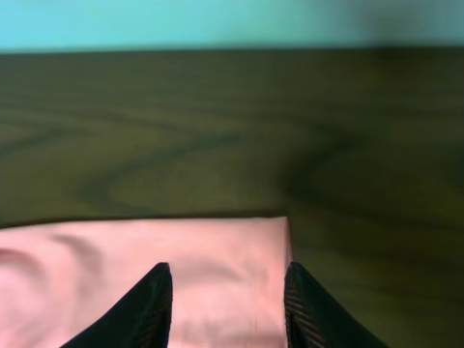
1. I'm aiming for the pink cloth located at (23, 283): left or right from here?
It's left for the pink cloth located at (23, 283).
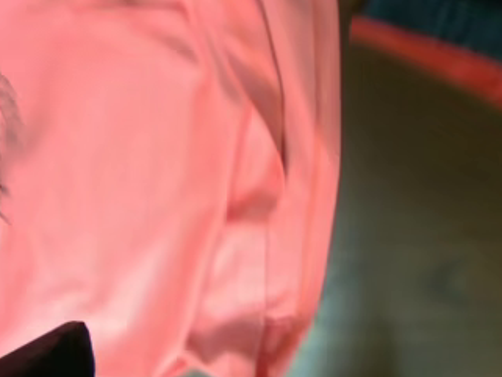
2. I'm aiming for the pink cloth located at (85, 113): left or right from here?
It's left for the pink cloth located at (85, 113).
